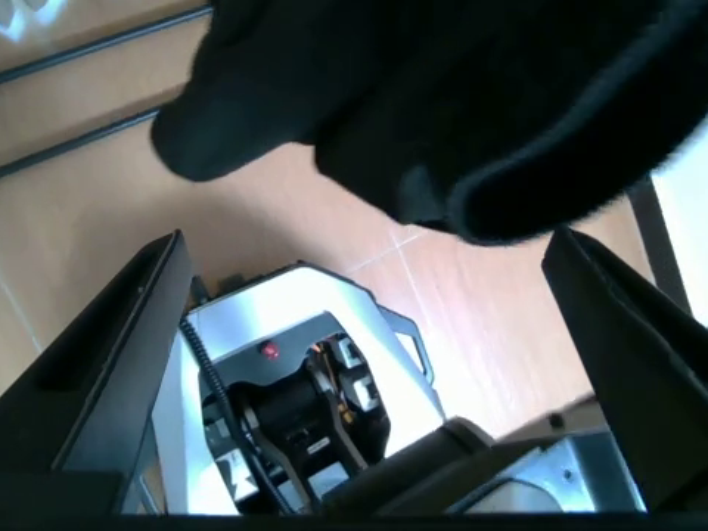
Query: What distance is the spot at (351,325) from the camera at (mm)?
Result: Approximately 956mm.
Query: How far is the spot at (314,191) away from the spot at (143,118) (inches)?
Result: Approximately 16.2in.
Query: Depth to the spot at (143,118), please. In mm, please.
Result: Approximately 1020mm.
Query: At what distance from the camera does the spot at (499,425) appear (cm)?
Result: Approximately 141.0cm.
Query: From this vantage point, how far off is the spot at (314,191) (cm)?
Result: Approximately 118.1cm.
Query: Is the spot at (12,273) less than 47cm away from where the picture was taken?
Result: Nope.
